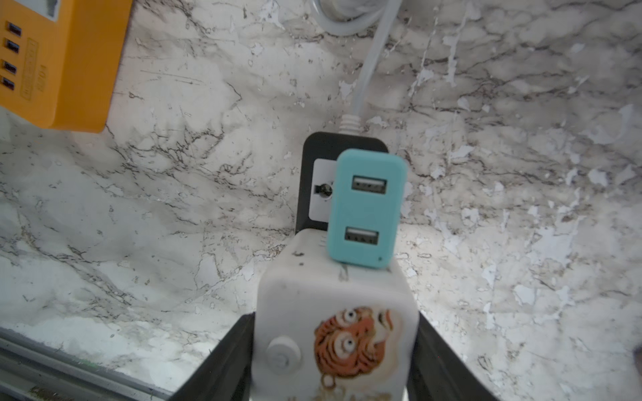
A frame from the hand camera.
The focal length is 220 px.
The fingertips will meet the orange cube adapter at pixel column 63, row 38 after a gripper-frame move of 15.4 cm left, 10.8 cm up and 9.4 cm forward.
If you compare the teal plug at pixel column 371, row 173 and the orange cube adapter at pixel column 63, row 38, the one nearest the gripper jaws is the teal plug.
